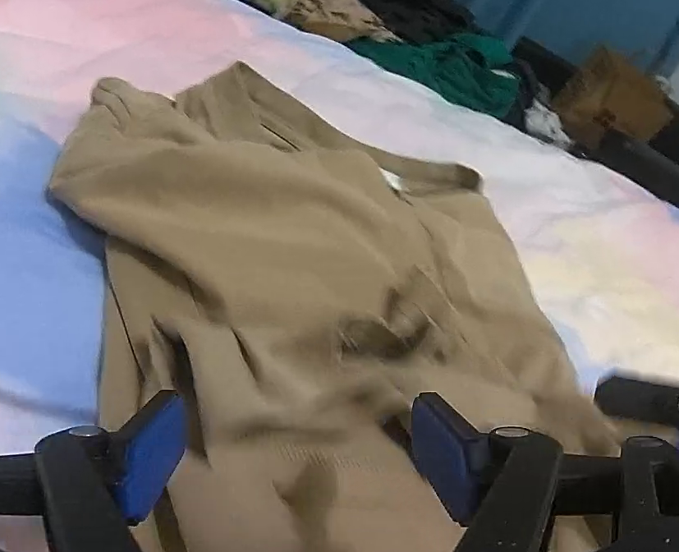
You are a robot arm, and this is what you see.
Can you see whether the surface at [256, 218] or the surface at [41, 57] is farther from the camera? Format: JSON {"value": "surface at [41, 57]"}
Which is nearest the camera out of the surface at [104, 351] and the surface at [267, 162]? Format: JSON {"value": "surface at [104, 351]"}
From where the camera sits, does the surface at [538, 124] lie nearer than the surface at [255, 310]? Format: JSON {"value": false}
Find the real distance, not the image one, between the surface at [538, 124] and the surface at [41, 57]. Use meters. No need to be exact. Format: JSON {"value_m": 1.33}
